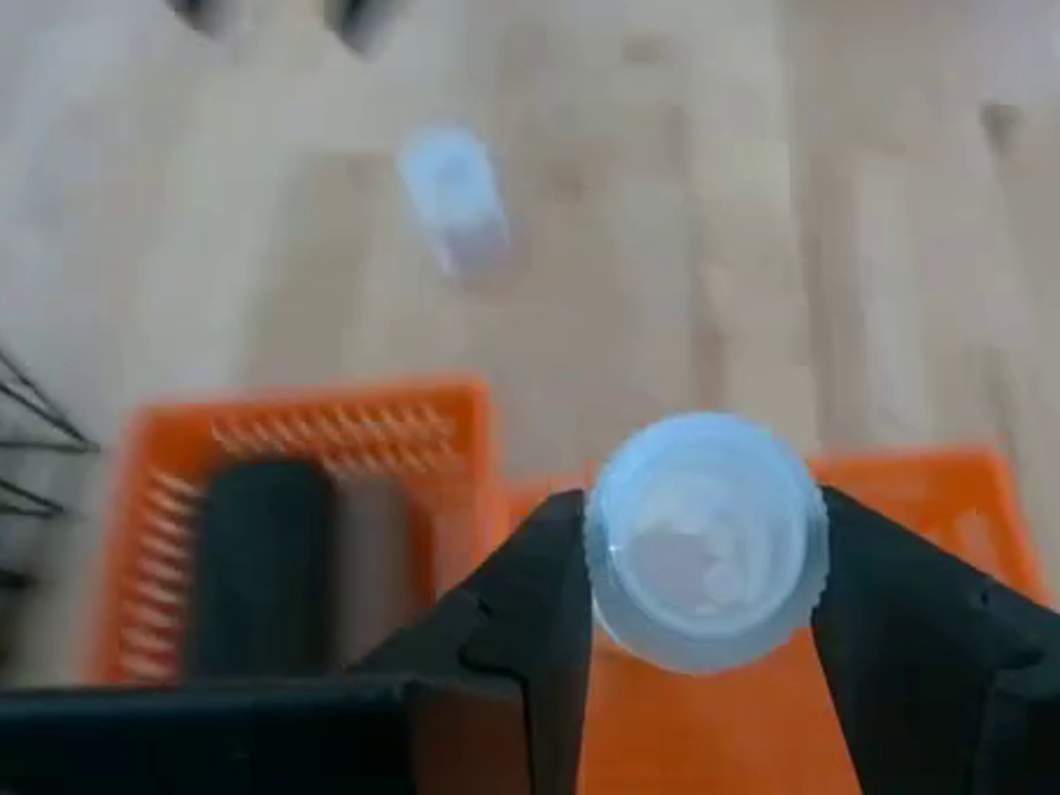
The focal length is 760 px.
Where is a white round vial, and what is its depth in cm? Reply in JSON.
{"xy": [704, 537], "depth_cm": 9.4}
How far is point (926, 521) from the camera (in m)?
0.237
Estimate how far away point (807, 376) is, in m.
0.298
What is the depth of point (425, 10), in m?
0.383
